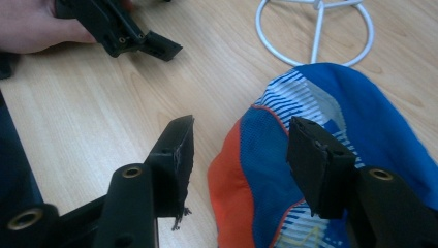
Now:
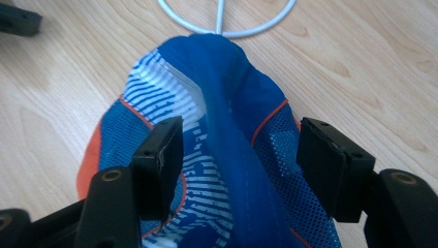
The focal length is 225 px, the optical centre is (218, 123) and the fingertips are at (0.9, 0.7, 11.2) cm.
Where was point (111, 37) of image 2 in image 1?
[226, 65]
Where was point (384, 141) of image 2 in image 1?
out of view
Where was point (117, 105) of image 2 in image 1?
[255, 111]
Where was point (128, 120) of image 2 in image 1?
[267, 121]
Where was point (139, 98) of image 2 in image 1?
[278, 106]
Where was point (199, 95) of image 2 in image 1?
[331, 105]
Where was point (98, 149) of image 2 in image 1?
[238, 143]
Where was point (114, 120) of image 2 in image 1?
[253, 121]
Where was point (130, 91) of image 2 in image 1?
[270, 100]
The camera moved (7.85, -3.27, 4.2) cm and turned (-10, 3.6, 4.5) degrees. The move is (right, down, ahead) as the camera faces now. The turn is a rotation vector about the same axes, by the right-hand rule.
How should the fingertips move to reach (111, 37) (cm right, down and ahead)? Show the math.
In image 1: (226, 65)
Lens distortion: small
Without the rotation = (226, 65) rotated by (10, -3.6, -4.5) degrees = (205, 21)
Disparity in x = 205 - 111 = 94 px
Pixels from centre = 205 - 218 = -13 px
Depth = (focal length * move right - pixels from centre * move ahead) / disparity = (225 * 7.85 - (-13) * 4.2) / 94 = (1766.25 - (-54.6)) / 94 = 1820.85 / 94 = 19.4 cm
Right of the camera = (x - centre x) * depth / focal length = (111 - 218) * 19.4 / 225 = -9.2 cm
Down from the camera = (y - centre y) * depth / focal length = (37 - 123) * 19.4 / 225 = -7.4 cm
From the fingertips = (right, down, depth) - fingertips = (-9.2, -7.4, 19.4) - (0.9, 0.7, 11.2) = (-10.1, -8.1, 8.2) cm
Between the fingers? no
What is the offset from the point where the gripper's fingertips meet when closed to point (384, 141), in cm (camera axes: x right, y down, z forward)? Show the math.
In image 1: out of view, so can't triangulate
Depth: about 18.1 cm
Right of the camera: about 13.5 cm
Down from the camera: about 1.4 cm
From the fingertips = (right, down, depth) - fingertips = (13.5, 1.4, 18.1) - (0.9, 0.7, 11.2) = (12.6, 0.7, 6.9) cm
Between the fingers? no
